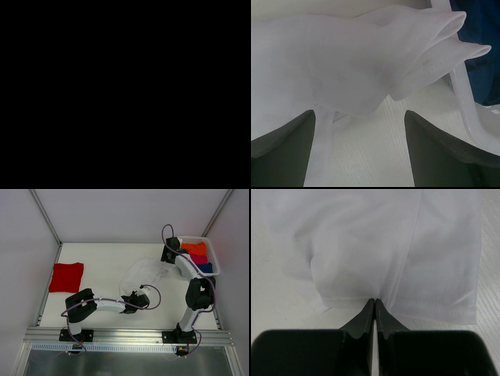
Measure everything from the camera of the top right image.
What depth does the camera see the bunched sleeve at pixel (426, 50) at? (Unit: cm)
14
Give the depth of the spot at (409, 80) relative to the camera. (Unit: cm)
15
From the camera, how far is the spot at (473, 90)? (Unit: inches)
9
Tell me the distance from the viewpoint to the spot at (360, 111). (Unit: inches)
8
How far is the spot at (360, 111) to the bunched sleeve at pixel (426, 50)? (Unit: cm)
8
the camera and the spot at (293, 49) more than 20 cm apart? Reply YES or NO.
YES
